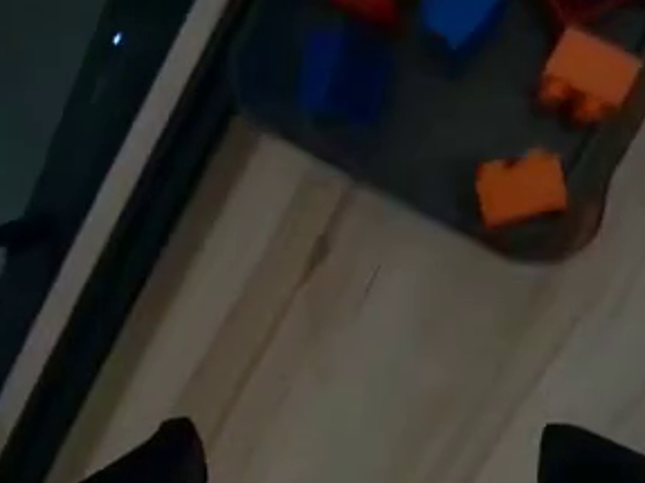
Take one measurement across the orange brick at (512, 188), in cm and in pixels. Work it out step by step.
Real size ≈ 3.0 cm
Endpoints: (479, 197), (562, 176)
Size in the image = √((562 − 479)² + (197 − 176)²) = 86 px
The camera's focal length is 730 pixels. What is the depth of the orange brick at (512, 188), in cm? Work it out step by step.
Distance from the camera = focal length × real size / size in the image = 730 × 3.0 / 86 = 25.5 cm
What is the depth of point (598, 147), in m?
0.283
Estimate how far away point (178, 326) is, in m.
0.347
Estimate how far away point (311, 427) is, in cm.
34.1
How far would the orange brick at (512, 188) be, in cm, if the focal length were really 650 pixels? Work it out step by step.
Distance from the camera = focal length × real size / size in the image = 650 × 3.0 / 86 = 22.7 cm
